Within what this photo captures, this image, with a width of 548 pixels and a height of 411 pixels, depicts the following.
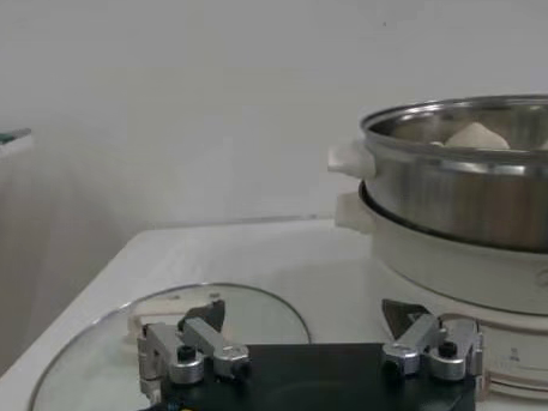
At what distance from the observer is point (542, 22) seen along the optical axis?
596 millimetres

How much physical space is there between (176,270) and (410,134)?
0.389 metres

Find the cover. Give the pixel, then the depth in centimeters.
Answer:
[89, 375], 40.7 centimeters

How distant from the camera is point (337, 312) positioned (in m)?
0.472

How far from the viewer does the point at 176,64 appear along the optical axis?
2.171ft

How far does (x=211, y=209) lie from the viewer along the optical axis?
751 mm

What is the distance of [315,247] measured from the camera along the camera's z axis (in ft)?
2.073

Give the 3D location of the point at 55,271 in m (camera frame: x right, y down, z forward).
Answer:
(-0.453, 0.137, 0.821)

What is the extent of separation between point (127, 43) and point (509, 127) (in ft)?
1.908

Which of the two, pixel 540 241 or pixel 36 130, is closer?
pixel 540 241

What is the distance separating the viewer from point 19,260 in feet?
2.685

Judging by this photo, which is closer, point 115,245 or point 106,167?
point 106,167

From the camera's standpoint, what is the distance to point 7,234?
2.619 feet

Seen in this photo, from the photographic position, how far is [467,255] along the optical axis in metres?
0.291

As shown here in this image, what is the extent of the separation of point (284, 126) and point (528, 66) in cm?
40.3

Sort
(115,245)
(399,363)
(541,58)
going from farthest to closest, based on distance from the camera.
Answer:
(115,245)
(541,58)
(399,363)

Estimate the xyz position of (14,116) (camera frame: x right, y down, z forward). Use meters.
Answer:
(-0.461, -0.158, 0.712)

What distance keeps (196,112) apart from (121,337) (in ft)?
1.285
